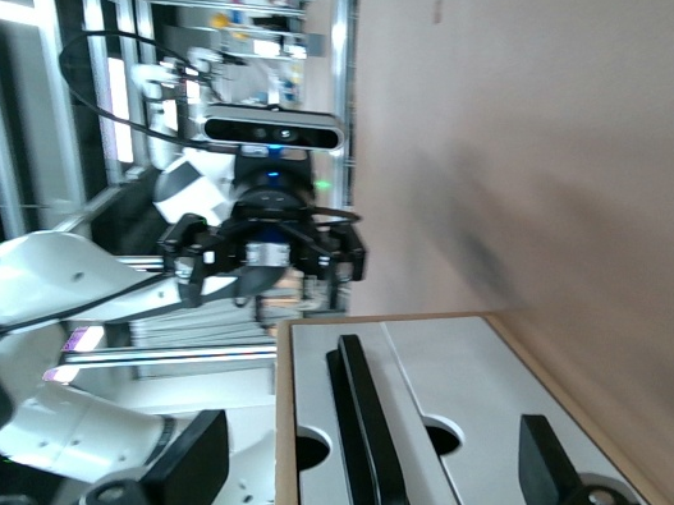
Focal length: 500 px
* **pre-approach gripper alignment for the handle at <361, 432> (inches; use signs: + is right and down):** [-1, 2]
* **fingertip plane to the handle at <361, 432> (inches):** 4
